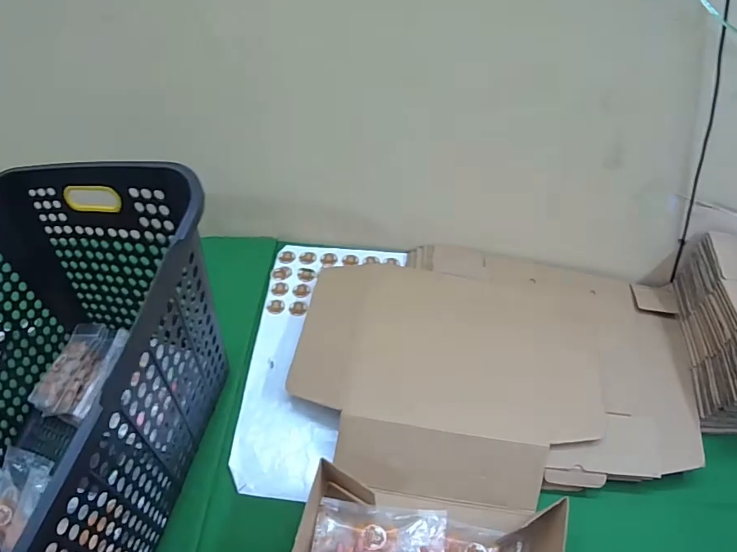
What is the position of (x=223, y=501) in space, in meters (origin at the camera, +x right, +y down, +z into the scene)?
(-0.199, 0.314, 0.630)

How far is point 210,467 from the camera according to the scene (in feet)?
2.141

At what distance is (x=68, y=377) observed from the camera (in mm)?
690

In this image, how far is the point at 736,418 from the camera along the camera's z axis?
2.337ft

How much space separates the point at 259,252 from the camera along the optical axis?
956 millimetres

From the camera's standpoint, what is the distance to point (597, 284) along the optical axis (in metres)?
0.897

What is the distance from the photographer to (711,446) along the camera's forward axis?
2.292 ft

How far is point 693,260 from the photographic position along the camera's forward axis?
2.727 ft

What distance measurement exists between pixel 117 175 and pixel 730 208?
0.996 metres

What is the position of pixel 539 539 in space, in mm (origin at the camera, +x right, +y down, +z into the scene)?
(242, 343, 583)

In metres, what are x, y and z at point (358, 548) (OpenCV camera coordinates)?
(-0.006, 0.315, 0.523)

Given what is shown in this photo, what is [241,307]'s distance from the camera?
2.823ft

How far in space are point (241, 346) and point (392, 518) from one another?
1.241 feet

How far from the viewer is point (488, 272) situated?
0.898m

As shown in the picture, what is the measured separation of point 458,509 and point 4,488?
70.2 cm

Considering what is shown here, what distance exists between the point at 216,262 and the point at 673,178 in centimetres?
85.5
